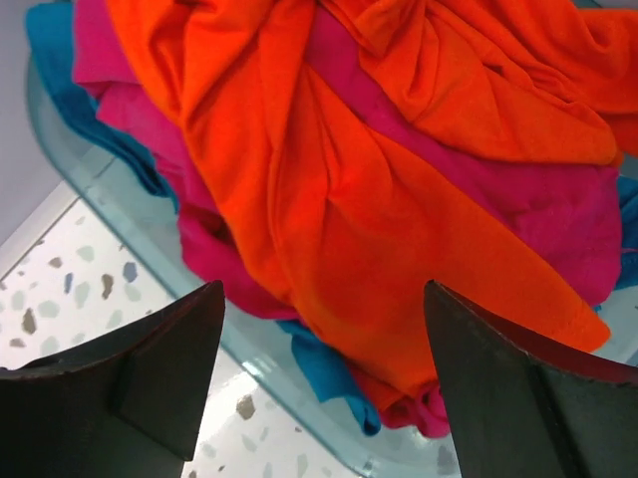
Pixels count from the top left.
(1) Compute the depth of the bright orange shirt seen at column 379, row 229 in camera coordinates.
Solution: Close to 178 mm.
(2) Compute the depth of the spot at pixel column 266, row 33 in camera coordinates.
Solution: Close to 166 mm.
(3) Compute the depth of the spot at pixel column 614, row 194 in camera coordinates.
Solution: Close to 200 mm.
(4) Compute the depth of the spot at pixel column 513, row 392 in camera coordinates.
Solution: Close to 78 mm.
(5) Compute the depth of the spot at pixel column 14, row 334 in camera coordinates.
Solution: Close to 315 mm.
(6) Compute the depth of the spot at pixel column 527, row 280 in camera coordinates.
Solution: Close to 166 mm.
